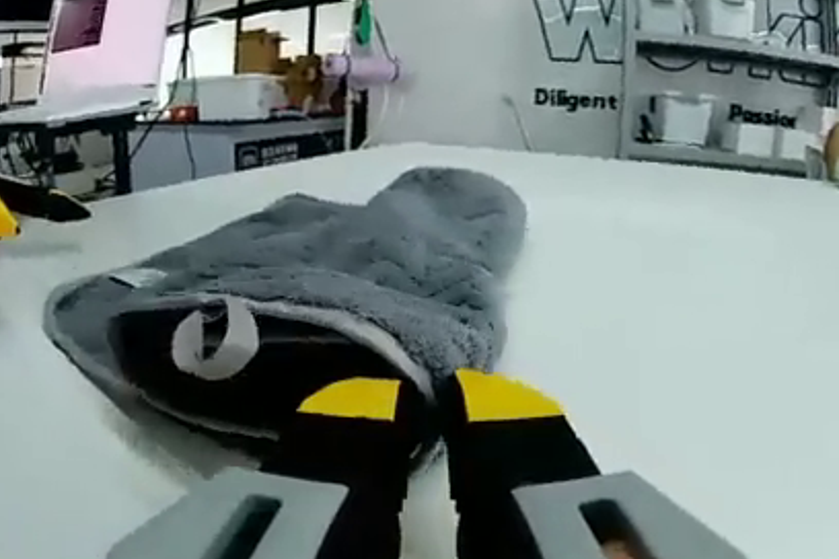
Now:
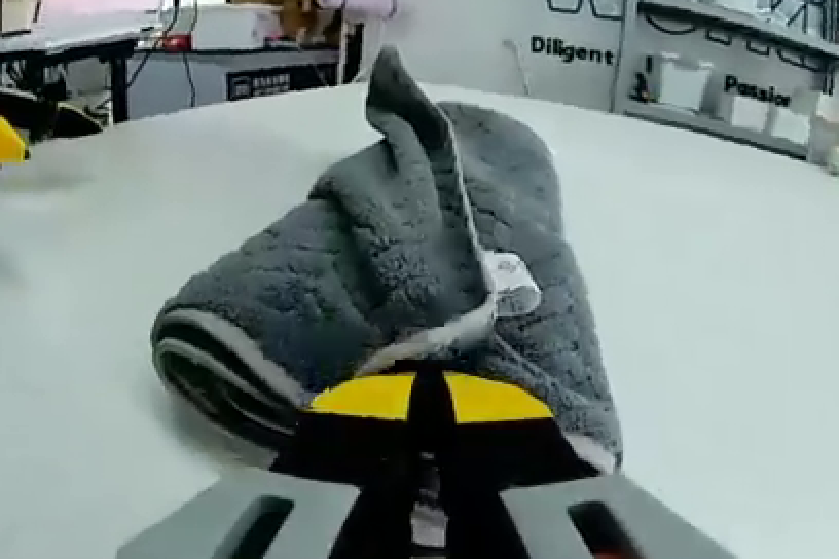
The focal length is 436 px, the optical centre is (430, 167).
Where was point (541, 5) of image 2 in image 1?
[542, 56]
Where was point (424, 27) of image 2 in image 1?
[428, 89]
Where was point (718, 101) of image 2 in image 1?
[723, 132]
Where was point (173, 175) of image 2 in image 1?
[168, 242]
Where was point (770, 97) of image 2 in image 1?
[775, 120]
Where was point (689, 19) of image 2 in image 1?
[688, 53]
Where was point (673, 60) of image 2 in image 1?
[675, 97]
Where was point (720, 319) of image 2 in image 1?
[709, 358]
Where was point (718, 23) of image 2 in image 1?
[717, 53]
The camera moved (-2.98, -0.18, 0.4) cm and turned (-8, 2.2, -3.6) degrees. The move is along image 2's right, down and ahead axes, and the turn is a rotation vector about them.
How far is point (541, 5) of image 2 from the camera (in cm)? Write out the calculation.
Match in image 1: (542, 56)
Lens distortion: too large to triangulate
Depth: about 251.6 cm
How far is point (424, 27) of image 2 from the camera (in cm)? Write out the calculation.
Match in image 1: (428, 89)
Lens distortion: small
Corrected for the turn = (428, 89) rotated by (8, -2.2, 3.6) degrees = (418, 24)
Parallax in x = 418 - 424 = -6 px, too small to triangulate
Depth: about 261.4 cm
